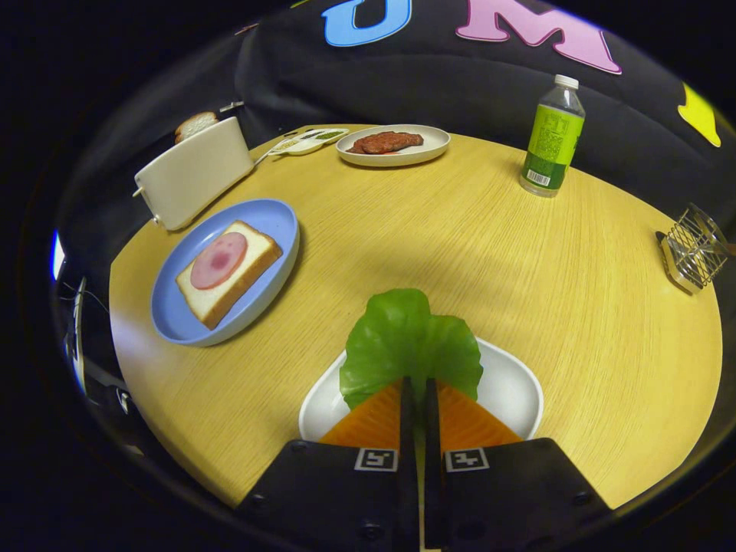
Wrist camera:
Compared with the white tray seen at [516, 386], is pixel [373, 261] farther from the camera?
Yes
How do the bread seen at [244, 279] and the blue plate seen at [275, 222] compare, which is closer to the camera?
The bread
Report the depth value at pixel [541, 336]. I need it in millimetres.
168 mm
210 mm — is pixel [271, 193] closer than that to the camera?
No
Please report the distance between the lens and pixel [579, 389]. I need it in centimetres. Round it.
13 cm
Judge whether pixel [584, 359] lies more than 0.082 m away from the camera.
Yes
